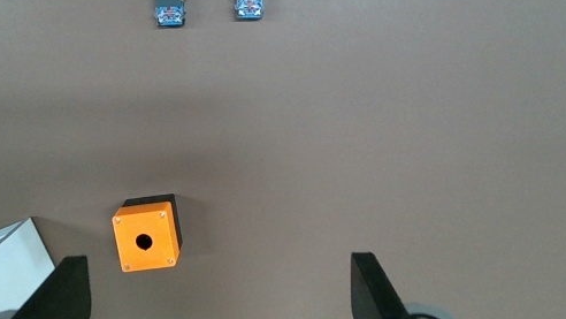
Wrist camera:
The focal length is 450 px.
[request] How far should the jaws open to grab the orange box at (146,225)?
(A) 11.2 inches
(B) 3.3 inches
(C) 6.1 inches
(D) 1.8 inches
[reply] (B) 3.3 inches
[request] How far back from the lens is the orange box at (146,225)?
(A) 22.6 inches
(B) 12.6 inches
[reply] (A) 22.6 inches
